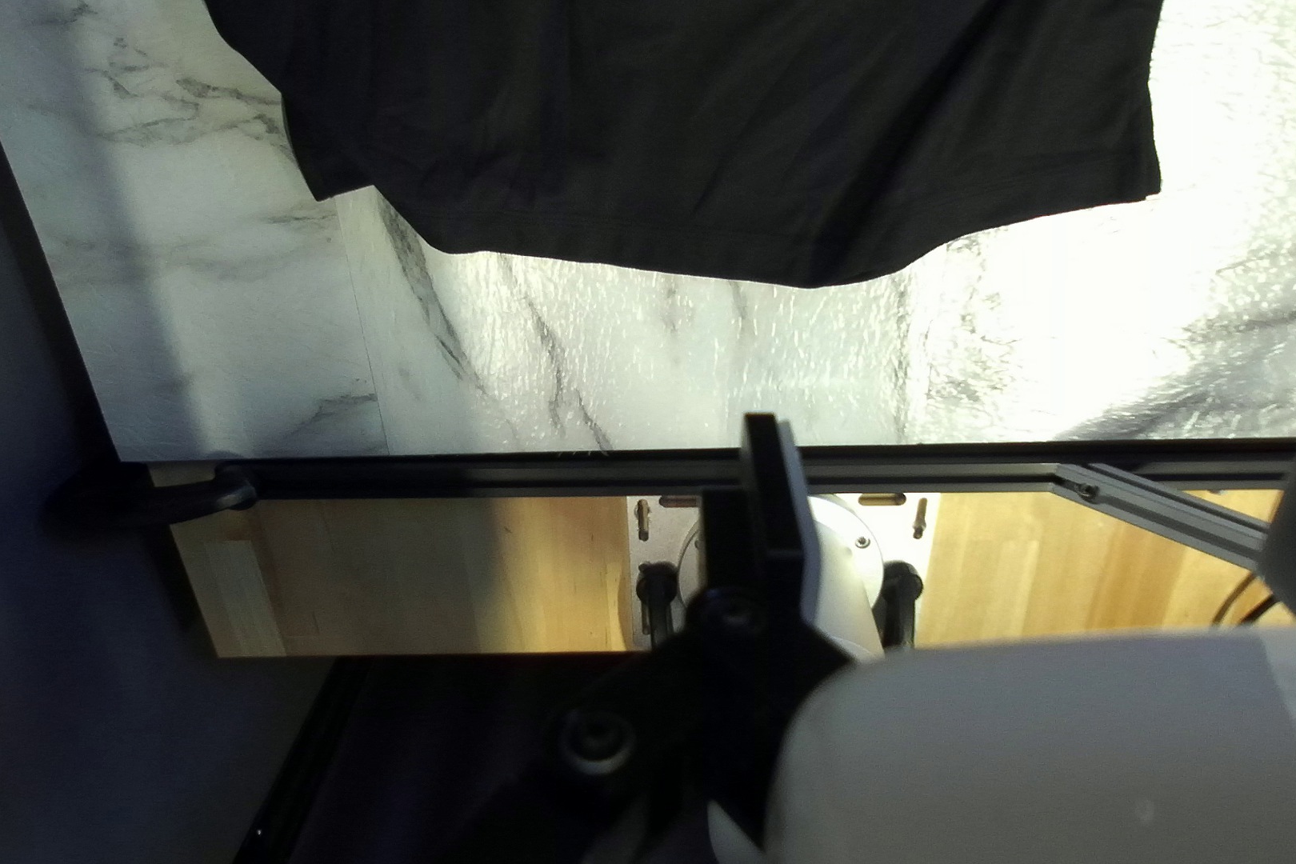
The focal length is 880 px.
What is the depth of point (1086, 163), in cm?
41.6
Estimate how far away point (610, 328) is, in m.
0.467
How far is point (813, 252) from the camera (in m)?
0.439
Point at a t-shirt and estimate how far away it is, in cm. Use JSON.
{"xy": [737, 139], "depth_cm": 41.3}
